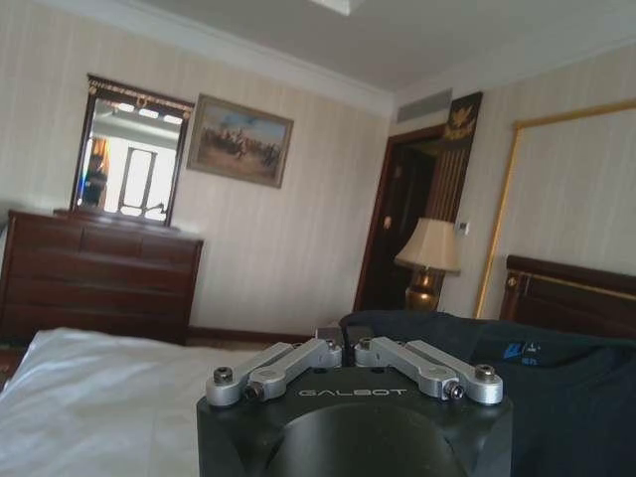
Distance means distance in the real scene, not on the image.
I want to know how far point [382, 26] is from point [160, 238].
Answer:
around 2.03 m
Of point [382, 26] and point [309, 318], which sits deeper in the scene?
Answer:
point [309, 318]
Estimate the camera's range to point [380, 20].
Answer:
around 2.45 m
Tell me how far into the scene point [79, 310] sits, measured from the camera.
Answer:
around 2.49 m
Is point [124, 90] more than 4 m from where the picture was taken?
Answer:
no
